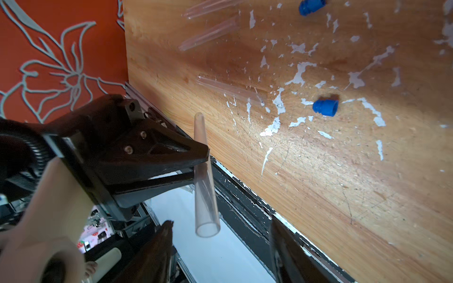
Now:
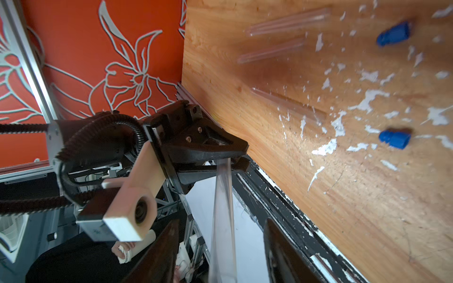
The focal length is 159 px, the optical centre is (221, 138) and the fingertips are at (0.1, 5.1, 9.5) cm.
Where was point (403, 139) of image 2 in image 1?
[332, 106]
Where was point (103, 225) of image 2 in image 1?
out of view
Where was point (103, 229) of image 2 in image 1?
out of view
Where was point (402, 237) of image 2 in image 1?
[343, 202]
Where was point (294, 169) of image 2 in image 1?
[247, 155]
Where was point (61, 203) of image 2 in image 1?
out of view
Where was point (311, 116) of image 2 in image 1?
[255, 97]
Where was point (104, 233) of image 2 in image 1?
out of view
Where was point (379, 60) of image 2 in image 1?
[304, 31]
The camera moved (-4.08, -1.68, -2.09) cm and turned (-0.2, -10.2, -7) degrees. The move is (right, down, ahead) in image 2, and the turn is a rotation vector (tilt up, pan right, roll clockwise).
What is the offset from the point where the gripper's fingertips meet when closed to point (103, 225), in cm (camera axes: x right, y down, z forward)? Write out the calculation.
In image 1: out of view, so can't triangulate
Depth by eye ≈ 11.6 cm
Right of the camera ≈ -8.7 cm
Down from the camera ≈ 6.0 cm
From the fingertips = (right, down, depth) - fingertips = (-8.7, 6.0, 11.6) - (0.1, 5.1, 9.5) = (-8.8, 0.9, 2.1) cm
Between the fingers? no
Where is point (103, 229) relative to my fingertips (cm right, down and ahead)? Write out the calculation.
In image 1: out of view, so can't triangulate
Depth by eye ≈ 11.8 cm
Right of the camera ≈ -8.8 cm
Down from the camera ≈ 6.3 cm
From the fingertips = (right, down, depth) - fingertips = (-8.8, 6.3, 11.8) - (0.1, 5.1, 9.5) = (-8.9, 1.2, 2.3) cm
Between the fingers? no
